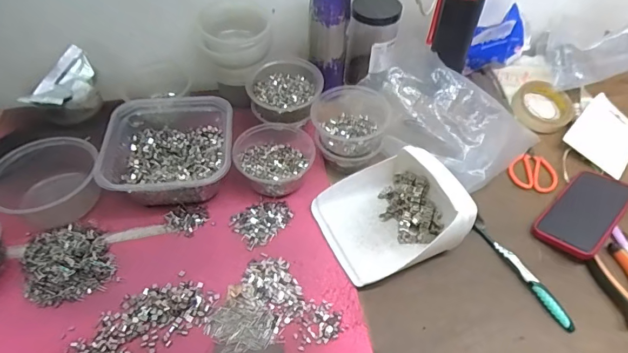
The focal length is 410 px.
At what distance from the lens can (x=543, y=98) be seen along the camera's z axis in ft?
2.38

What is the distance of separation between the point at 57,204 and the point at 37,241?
7.0 cm

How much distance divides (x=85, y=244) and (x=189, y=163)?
172 millimetres

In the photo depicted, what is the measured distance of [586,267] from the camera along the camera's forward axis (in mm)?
543

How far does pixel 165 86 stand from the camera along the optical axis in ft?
2.51

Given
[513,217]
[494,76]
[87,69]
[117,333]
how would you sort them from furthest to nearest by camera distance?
[494,76] > [87,69] > [513,217] > [117,333]

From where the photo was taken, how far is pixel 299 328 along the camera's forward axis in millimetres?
476

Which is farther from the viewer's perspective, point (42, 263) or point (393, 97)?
point (393, 97)

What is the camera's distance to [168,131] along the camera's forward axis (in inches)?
25.11

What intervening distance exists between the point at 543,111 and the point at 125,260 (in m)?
0.70

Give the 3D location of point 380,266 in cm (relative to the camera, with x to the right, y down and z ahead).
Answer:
(8.4, 11.5, 52.5)

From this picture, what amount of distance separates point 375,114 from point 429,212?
0.19 m

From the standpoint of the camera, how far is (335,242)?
54.7 centimetres

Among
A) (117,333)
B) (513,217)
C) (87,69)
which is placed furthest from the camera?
(87,69)

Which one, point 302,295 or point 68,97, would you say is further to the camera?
point 68,97

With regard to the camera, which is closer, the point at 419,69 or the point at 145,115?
the point at 145,115

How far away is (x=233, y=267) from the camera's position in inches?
20.60

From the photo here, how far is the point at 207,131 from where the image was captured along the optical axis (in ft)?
2.09

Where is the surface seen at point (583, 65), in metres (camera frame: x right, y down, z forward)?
(0.453, -0.187, 0.691)

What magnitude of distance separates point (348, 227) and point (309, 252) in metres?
0.06

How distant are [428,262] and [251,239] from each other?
23.7cm

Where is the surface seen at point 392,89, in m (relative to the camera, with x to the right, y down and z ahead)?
(0.122, -0.136, 0.644)

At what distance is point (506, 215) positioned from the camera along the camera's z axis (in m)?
0.59
